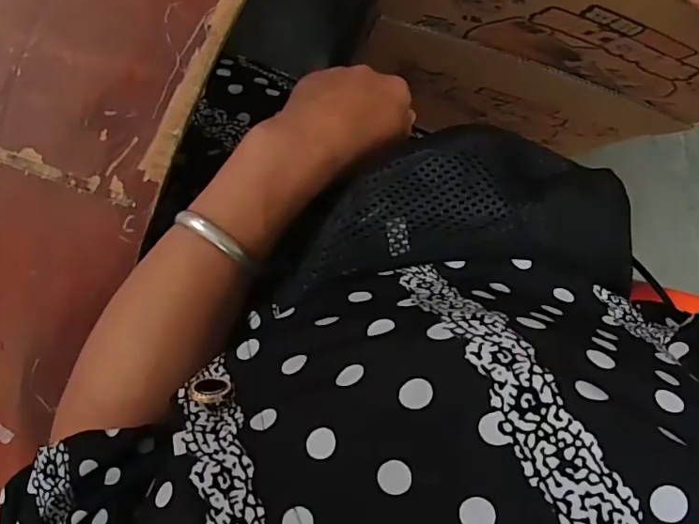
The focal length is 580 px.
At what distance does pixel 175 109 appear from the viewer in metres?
0.333

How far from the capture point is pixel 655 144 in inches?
41.87

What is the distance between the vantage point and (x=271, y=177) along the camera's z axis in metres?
0.312

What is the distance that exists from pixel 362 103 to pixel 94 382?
0.222 m

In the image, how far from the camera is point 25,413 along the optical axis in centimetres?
33.5

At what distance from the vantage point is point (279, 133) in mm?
322

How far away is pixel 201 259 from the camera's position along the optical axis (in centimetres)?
29.9

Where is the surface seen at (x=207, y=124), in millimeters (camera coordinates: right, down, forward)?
(-104, -98, 399)

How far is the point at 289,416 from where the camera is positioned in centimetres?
19.5

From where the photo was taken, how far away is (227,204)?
307mm

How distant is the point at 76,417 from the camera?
0.917 feet

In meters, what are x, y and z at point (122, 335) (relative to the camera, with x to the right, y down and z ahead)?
(-0.120, 0.035, 0.286)

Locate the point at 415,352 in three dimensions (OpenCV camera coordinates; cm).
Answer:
(2.2, 3.0, 19.3)
